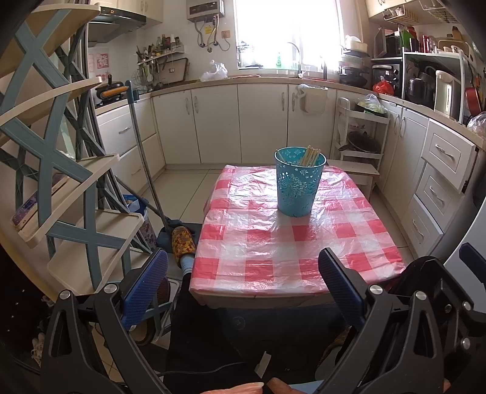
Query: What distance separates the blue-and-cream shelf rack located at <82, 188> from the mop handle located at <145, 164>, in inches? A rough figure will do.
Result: My estimate is 17 inches.
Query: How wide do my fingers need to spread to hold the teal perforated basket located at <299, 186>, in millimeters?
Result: That'd be about 111 millimeters.
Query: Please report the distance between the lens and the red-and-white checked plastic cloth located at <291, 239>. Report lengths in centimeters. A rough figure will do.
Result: The red-and-white checked plastic cloth located at <291, 239> sits about 43 centimeters away.
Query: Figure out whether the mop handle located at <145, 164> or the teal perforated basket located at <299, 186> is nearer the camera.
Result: The teal perforated basket is the nearer one.
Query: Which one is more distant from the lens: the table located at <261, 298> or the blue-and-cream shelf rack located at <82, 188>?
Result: It's the table.
